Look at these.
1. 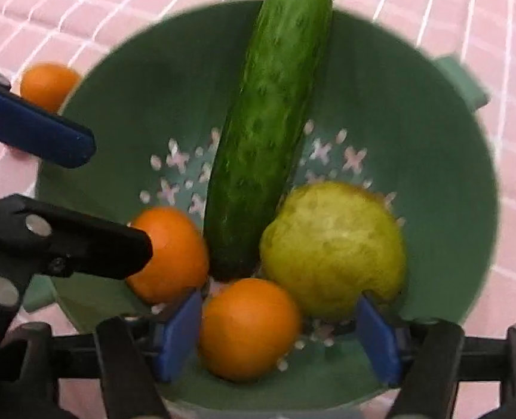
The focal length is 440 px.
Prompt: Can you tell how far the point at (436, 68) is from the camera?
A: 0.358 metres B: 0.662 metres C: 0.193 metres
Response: C

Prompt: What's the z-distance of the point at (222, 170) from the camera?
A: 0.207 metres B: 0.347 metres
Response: A

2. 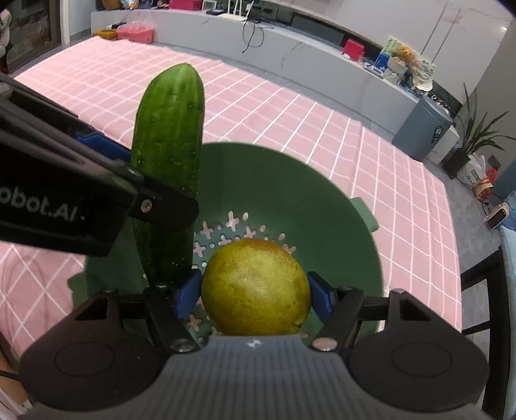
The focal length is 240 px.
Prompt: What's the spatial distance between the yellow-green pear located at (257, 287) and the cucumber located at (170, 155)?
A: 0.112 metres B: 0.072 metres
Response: B

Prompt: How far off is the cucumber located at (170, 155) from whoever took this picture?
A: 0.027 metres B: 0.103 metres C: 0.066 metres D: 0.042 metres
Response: B

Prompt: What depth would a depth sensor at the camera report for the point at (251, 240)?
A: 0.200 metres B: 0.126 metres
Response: B

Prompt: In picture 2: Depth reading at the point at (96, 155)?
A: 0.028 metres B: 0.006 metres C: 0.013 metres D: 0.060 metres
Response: D

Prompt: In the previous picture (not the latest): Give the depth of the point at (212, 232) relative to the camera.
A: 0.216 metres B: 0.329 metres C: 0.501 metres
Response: A

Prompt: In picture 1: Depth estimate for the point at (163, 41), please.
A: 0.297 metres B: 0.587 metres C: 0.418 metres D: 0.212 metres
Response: D

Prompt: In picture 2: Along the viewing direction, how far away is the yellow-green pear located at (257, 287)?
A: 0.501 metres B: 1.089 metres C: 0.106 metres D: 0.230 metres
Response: C

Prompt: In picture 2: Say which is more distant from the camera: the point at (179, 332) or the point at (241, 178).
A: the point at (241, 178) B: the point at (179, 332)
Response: A

